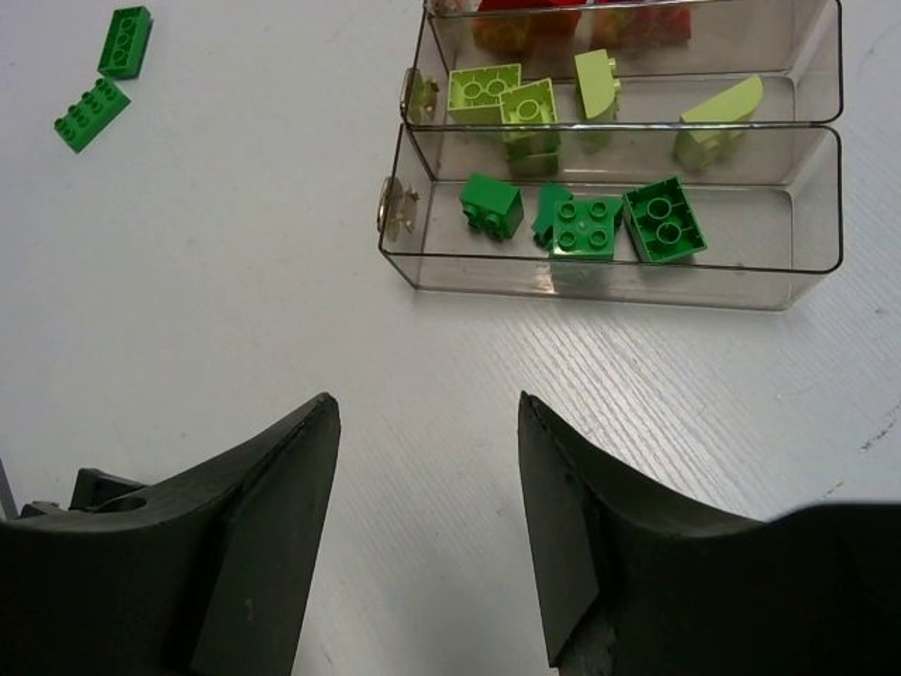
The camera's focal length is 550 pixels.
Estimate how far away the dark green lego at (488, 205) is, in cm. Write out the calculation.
Actual size ≈ 4.3 cm
Opposite edges: (461, 195), (523, 218)
Size in the image = √((523 − 461)² + (218 − 195)²) = 66 px
Depth = focal length × actual size / size in the image = 550 × 4.3 / 66 = 35.8 cm
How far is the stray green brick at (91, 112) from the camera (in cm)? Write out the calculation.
Actual size ≈ 6.2 cm
Opposite edges: (64, 140), (117, 87)
Size in the image = √((117 − 64)² + (140 − 87)²) = 75 px
Depth = focal length × actual size / size in the image = 550 × 6.2 / 75 = 45.5 cm
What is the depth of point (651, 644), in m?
0.060
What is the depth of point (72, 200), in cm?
45.1
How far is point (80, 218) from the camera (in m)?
0.444
